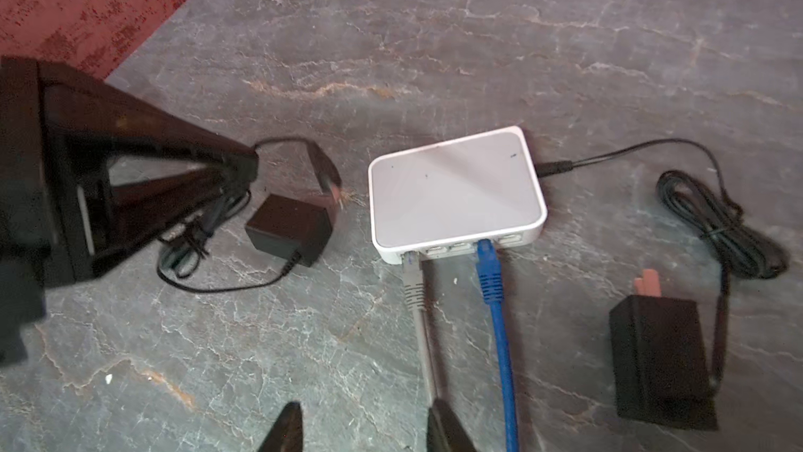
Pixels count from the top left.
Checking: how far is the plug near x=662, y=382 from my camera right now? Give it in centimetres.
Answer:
15.0 centimetres.
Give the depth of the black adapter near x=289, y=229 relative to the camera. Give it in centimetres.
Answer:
24.9 centimetres.
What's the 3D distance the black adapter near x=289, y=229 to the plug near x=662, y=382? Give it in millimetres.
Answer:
209 millimetres.
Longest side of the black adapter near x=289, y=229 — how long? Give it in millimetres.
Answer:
56 millimetres.
